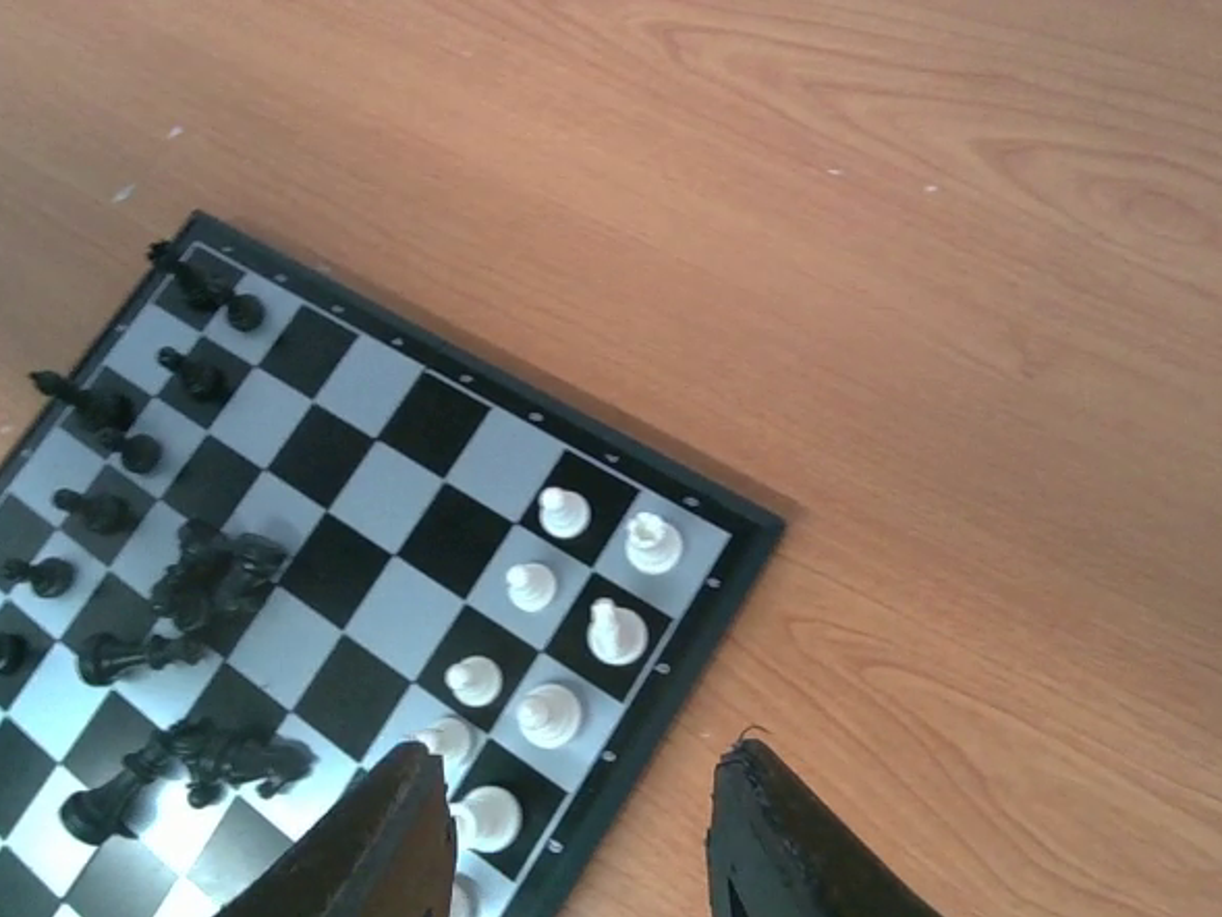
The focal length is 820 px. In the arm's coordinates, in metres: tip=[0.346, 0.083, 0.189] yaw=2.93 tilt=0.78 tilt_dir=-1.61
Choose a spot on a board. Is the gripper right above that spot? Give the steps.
Board: at (382, 498)
Spot straight below the gripper: (673, 774)
Offset right in the image ≈ -0.101 m
Offset up in the image ≈ 0.092 m
Image right, in the arm's axes = (cos(yaw), sin(yaw)) = (cos(2.93), sin(2.93)) = (-0.978, 0.210)
Image up, in the arm's axes = (-sin(yaw), cos(yaw)) = (-0.210, -0.978)
Move = offset right * image right + offset up * image up = -0.101 * (-0.978, 0.210) + 0.092 * (-0.210, -0.978) = (0.079, -0.111) m
Target = tip + move = (0.346, 0.083) + (0.079, -0.111) = (0.425, -0.028) m
Distance to move = sqrt(0.079^2 + (-0.111)^2) = 0.136 m
Lined up (within 0.02 m)? 0.136 >= 0.02, so no
